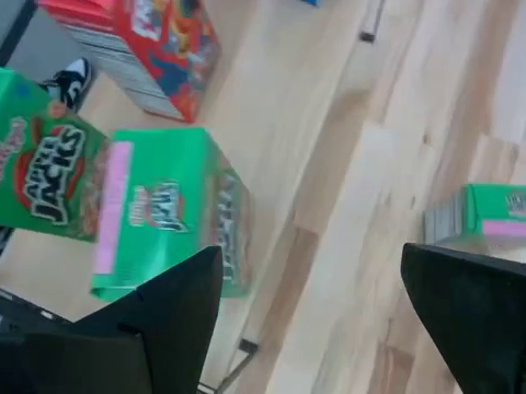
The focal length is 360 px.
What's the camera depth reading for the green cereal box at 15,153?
176 millimeters.
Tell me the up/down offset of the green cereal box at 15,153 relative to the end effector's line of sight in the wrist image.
17 millimeters up.
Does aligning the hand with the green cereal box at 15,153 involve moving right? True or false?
False.
